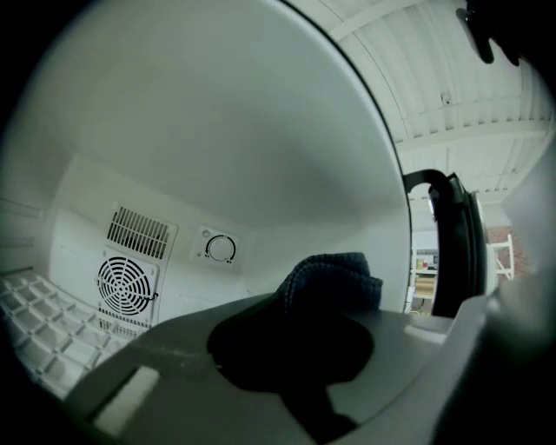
Operator: How far is the dark blue cloth at (x=334, y=277) to the dial at (x=221, y=249) in mm? Tell me briefly.
Robot: Close to 164 mm.
Operator: I want to know how far the point at (x=398, y=272) is from the point at (x=397, y=243). [mm] Answer in a sentence.
Robot: I get 18 mm.
Operator: Could you estimate how far the dark blue cloth at (x=334, y=277) is from the camera in mm? Answer in a sentence.
Robot: The dark blue cloth at (x=334, y=277) sits about 91 mm away.
Operator: How far from the camera would you say the point at (x=189, y=246) is in mm? Tell me briefly.
Robot: 162 mm.
Operator: What distance separates the dial at (x=221, y=249) from the camera in mm? Tell me briefly.
Robot: Around 189 mm.
Operator: The point at (x=189, y=246) to the point at (x=386, y=238), how far in mm? Tell me briefly.
Robot: approx 220 mm
Operator: Of the point at (x=371, y=202) and the point at (x=168, y=241), which is a longer way from the camera? Answer in a sentence.
Robot: My answer is the point at (x=168, y=241).
